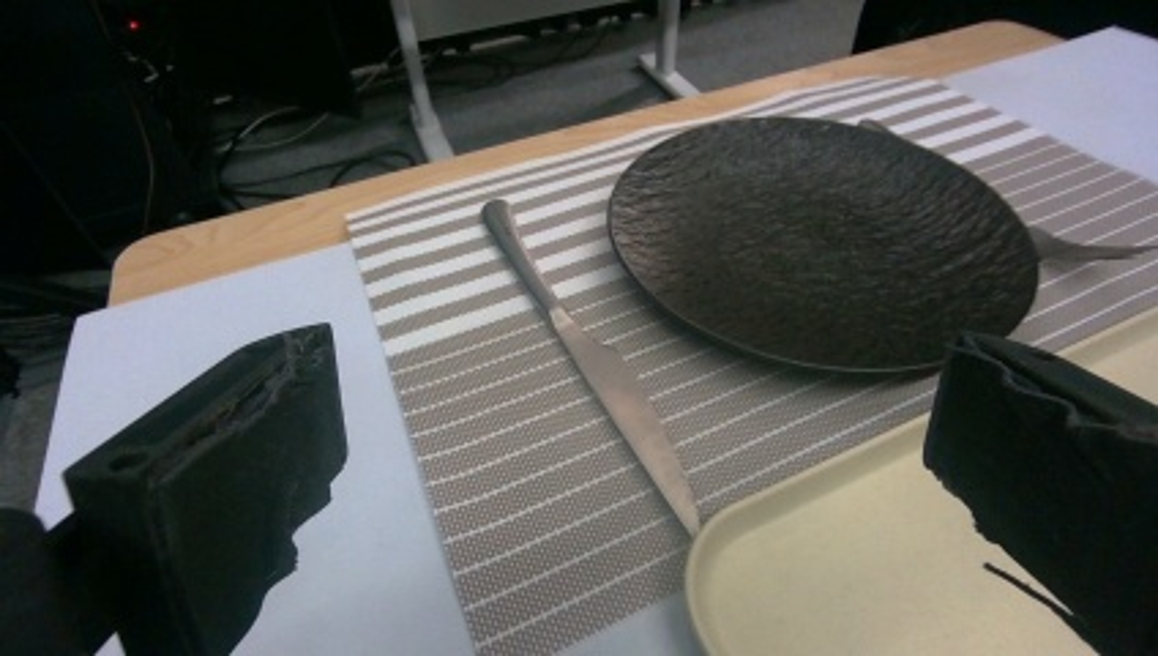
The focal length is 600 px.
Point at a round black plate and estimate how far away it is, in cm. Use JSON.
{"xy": [815, 239], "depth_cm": 31.6}
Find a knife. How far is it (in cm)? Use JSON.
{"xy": [610, 375], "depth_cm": 26.4}
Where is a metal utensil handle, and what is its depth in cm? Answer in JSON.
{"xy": [495, 211], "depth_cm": 34.8}
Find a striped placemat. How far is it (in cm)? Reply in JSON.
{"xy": [563, 539], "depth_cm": 21.6}
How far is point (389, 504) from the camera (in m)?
0.23
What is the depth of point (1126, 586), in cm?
6.2
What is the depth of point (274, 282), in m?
0.32
